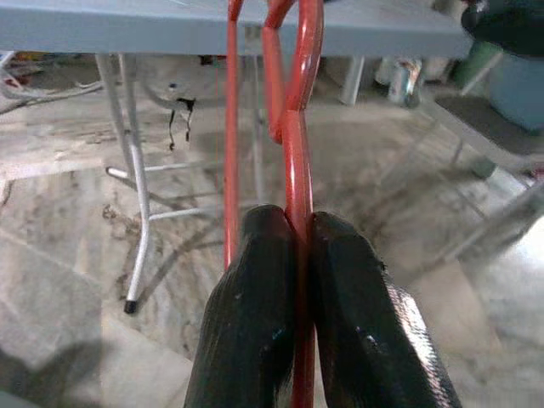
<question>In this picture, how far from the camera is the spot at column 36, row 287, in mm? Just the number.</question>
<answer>912</answer>
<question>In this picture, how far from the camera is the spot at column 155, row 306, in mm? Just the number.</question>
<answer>912</answer>
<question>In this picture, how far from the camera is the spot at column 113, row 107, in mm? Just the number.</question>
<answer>781</answer>
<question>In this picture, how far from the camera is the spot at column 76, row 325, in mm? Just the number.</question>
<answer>855</answer>
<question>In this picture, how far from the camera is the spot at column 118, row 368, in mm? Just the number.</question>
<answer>801</answer>
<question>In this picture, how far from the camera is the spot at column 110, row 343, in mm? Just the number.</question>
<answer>834</answer>
